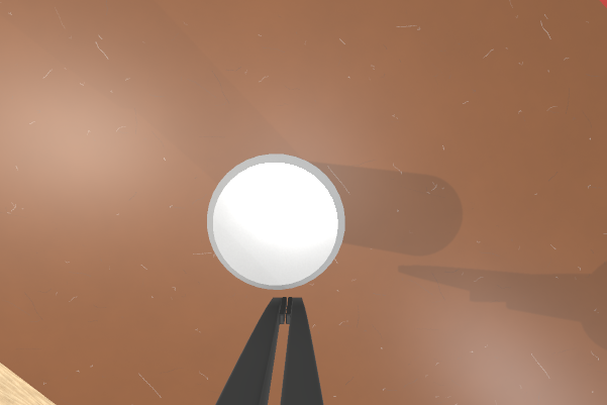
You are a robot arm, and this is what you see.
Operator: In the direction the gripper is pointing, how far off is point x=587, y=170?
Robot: 11 centimetres.
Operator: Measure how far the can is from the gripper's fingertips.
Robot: 5 centimetres.
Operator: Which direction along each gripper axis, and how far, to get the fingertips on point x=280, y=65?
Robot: 1 centimetre left, 16 centimetres up, 10 centimetres forward.
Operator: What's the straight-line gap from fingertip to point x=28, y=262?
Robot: 26 centimetres.
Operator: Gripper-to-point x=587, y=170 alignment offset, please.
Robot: 26 centimetres right, 7 centimetres up.
